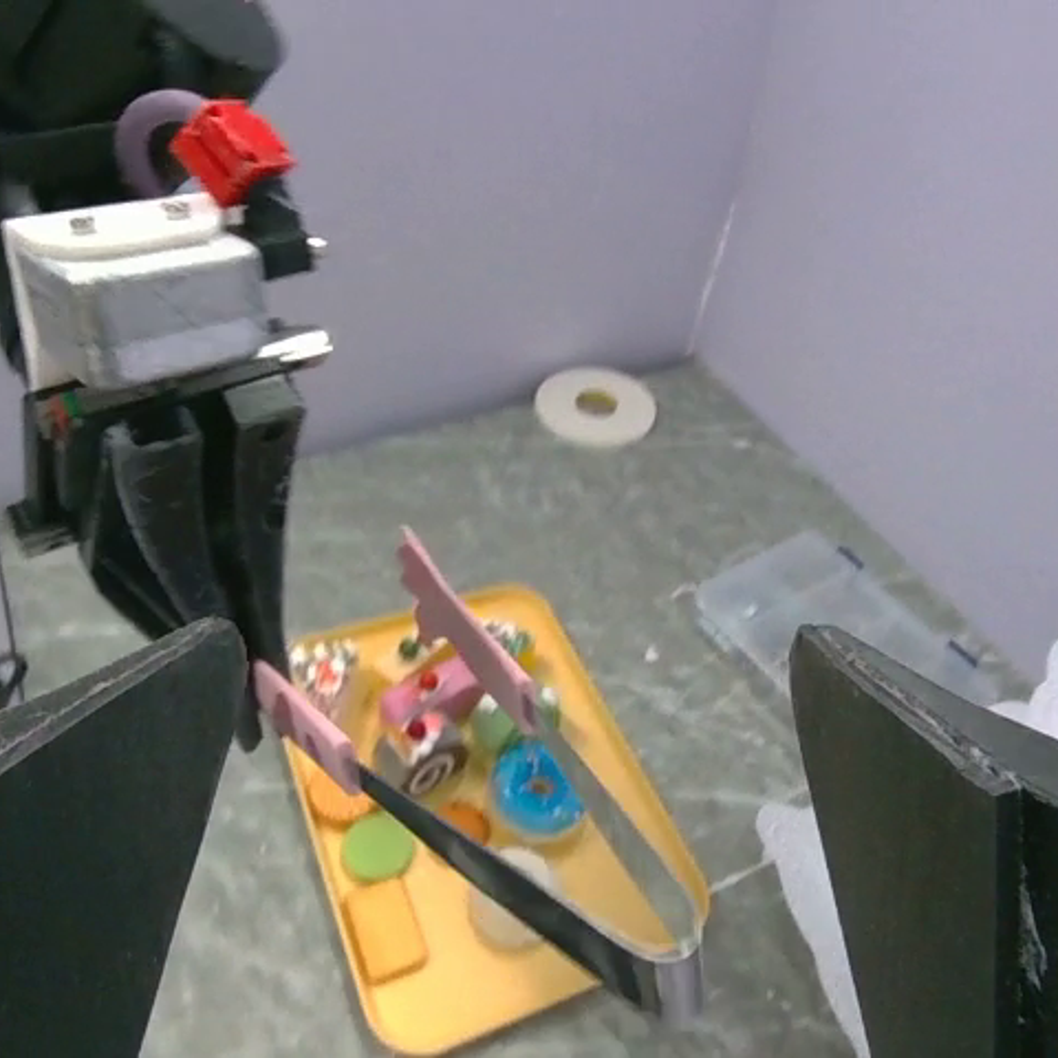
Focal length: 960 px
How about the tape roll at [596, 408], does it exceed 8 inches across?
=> no
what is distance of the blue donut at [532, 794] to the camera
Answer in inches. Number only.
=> 24.6
